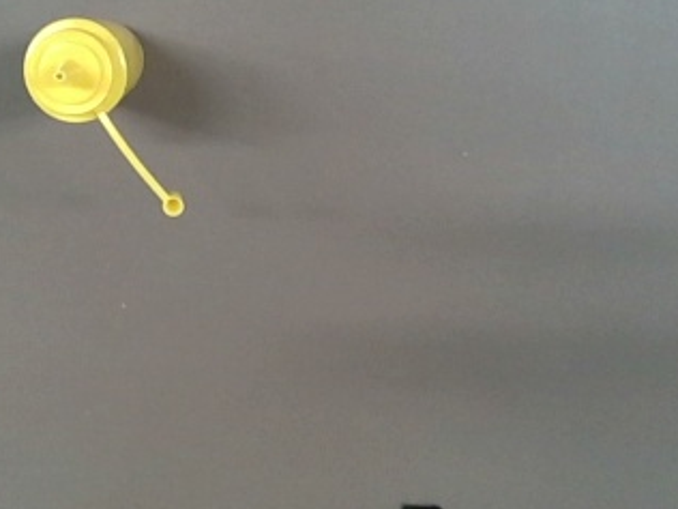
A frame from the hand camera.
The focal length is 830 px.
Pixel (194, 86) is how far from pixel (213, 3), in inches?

2.1 inches

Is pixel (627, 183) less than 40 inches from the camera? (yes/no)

yes

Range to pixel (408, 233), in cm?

55.3 centimeters

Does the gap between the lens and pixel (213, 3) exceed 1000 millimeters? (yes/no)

no

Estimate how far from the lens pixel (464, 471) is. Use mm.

609 millimeters

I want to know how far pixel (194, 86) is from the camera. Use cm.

50.7 centimeters

